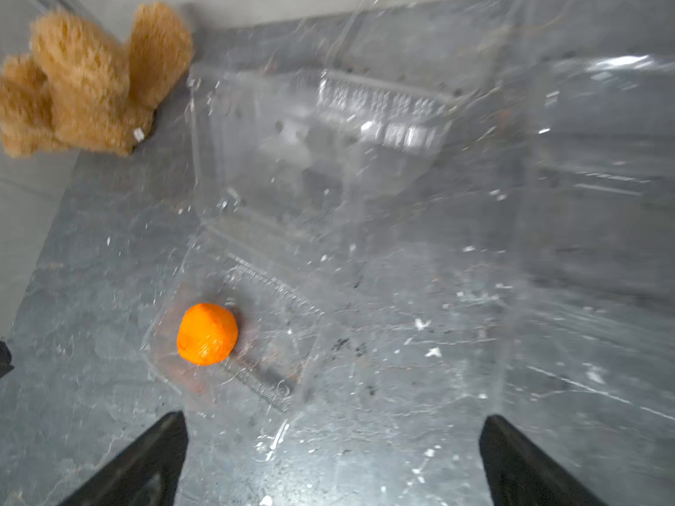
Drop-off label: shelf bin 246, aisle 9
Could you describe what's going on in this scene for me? The camera looks down on a grey, marble-patterned surface with several clear plastic containers on it. A small round orange item sits in one of the containers, and something soft and furry lies near the upper left. Two dark gripper fingers reach in from the bottom edge.
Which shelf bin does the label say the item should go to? The label says it should go to shelf bin 246.
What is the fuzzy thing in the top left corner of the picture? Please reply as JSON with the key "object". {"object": "brown plush toy"}
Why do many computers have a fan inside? The fan moves air through the computer to keep its parts from overheating.
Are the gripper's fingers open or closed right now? The gripper is open, with a wide gap between its two dark fingers.
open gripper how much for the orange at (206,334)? approx. 56 mm
